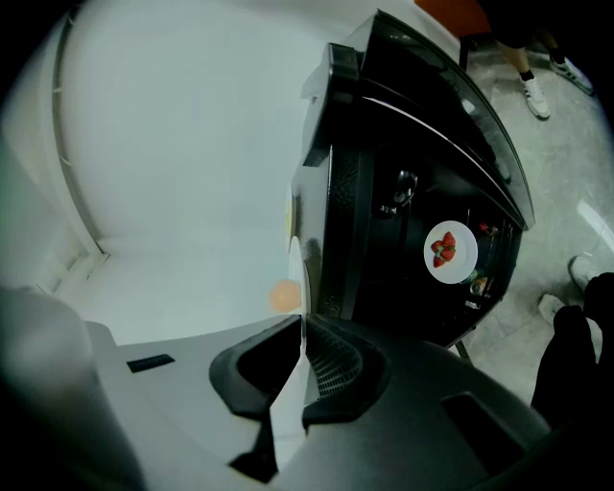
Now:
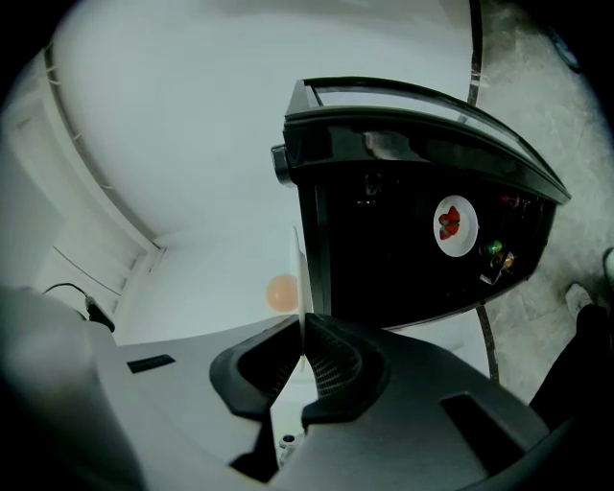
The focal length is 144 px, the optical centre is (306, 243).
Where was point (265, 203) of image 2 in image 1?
[228, 219]
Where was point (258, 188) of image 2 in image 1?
[223, 200]
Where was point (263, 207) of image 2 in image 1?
[225, 224]
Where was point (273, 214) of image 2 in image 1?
[236, 233]
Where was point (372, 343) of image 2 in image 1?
on the gripper
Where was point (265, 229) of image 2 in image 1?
[223, 250]
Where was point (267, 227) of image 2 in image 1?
[226, 248]
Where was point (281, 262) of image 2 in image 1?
[239, 291]
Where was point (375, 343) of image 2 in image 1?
on the gripper
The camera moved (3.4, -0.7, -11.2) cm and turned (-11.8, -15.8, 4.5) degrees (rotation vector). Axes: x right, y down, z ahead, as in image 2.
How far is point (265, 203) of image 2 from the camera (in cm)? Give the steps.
In image 1: (228, 219)
Lens distortion: small
Corrected for the turn = (228, 219) rotated by (11.8, 15.8, -4.5) degrees = (269, 196)
Disparity in y = 196 − 203 = -7 px, too small to triangulate
Depth by eye ≈ 93.5 cm
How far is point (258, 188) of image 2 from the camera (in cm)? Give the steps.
In image 1: (223, 200)
Lens distortion: too large to triangulate
Depth by eye ≈ 84.8 cm
